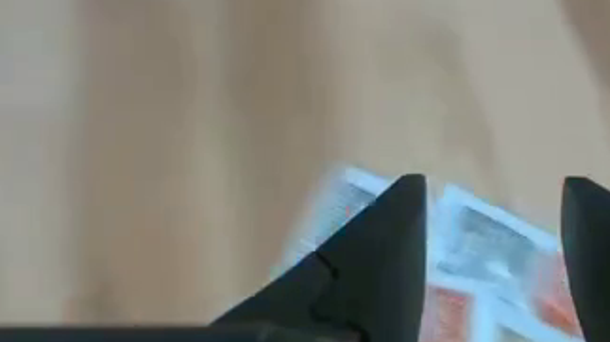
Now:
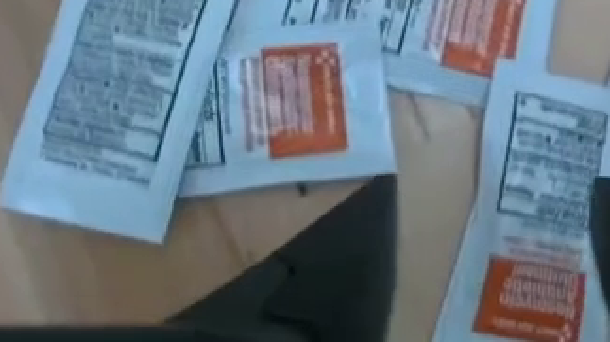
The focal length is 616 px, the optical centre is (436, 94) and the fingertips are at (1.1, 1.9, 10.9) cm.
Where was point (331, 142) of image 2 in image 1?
out of view
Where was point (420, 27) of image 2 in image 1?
[527, 289]
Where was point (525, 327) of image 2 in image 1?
out of view
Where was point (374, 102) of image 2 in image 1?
[489, 338]
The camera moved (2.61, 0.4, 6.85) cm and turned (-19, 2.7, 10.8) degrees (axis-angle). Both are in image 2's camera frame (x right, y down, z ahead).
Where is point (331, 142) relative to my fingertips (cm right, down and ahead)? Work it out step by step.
Match in image 1: out of view, so can't triangulate
Estimated depth: about 12.1 cm
Right of the camera = (x - centre x) * depth / focal length = (331 - 436) * 12.1 / 616 = -2.1 cm
Down from the camera = (y - centre y) * depth / focal length = (142 - 94) * 12.1 / 616 = 0.9 cm
Offset = (right, down, depth) - fingertips = (-2.1, 0.9, 12.1) - (1.1, 1.9, 10.9) = (-3.2, -1.0, 1.2) cm
If I closed now, would that point be between the fingertips? maybe
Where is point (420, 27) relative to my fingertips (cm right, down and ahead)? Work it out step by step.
Match in image 1: (527, 289)
Lens distortion: small
With the camera's turn undone = (527, 289) rotated by (19, -2.7, -10.8) degrees = (509, 63)
Shift in x = 509 - 420 = 89 px
Pixels from centre = 509 - 436 = 73 px
Depth = (focal length * move right - pixels from centre * move ahead) / shift = (616 * 2.61 - 73 * 6.85) / 89 = (1607.76 - 500.05) / 89 = 1107.71 / 89 = 12.4 cm
Right of the camera = (x - centre x) * depth / focal length = (420 - 436) * 12.4 / 616 = -0.3 cm
Down from the camera = (y - centre y) * depth / focal length = (27 - 94) * 12.4 / 616 = -1.3 cm
Offset = (right, down, depth) - fingertips = (-0.3, -1.3, 12.4) - (1.1, 1.9, 10.9) = (-1.4, -3.2, 1.5) cm
If I closed now, would that point be between the fingertips? no
